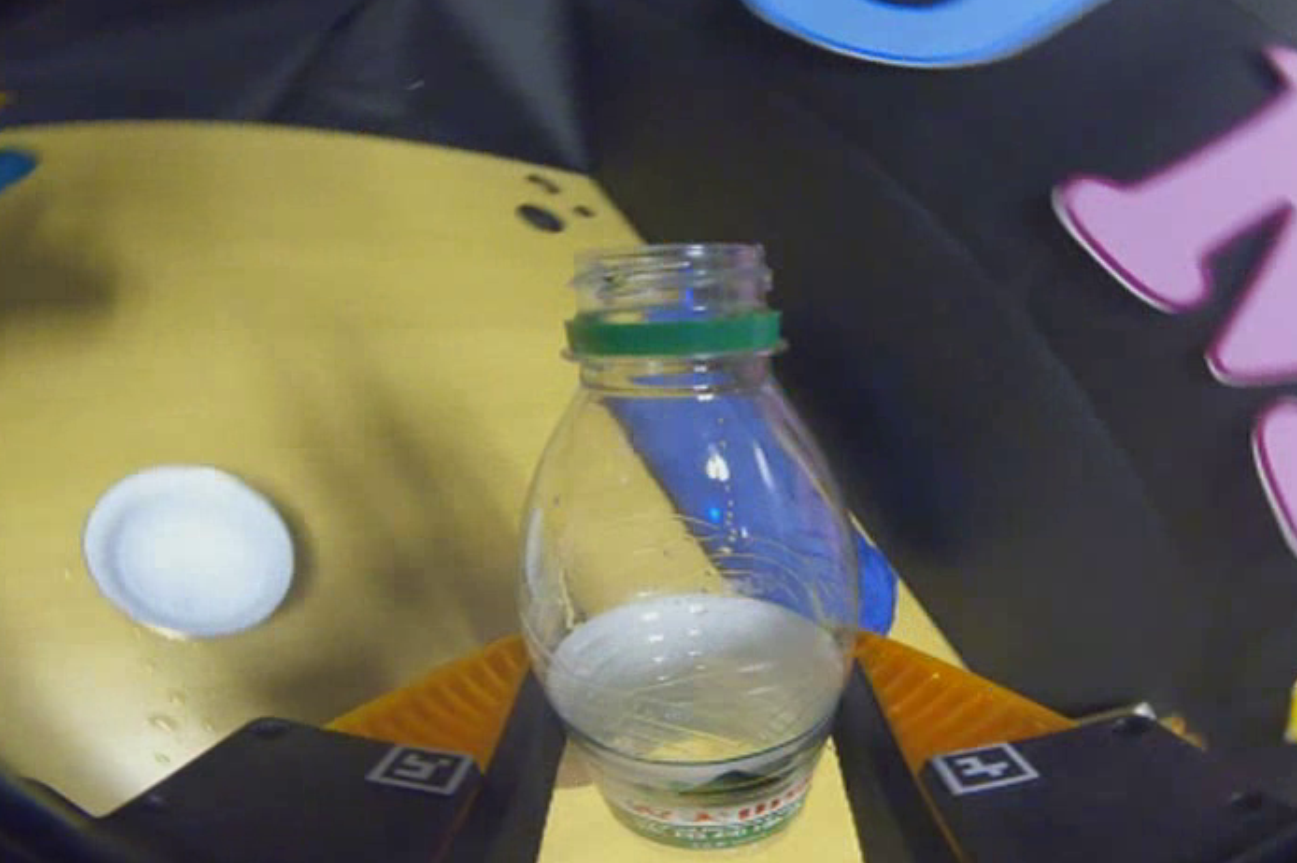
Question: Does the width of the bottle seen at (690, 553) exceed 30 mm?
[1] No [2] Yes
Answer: [2] Yes

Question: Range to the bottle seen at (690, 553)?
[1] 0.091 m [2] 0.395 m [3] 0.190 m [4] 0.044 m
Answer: [1] 0.091 m

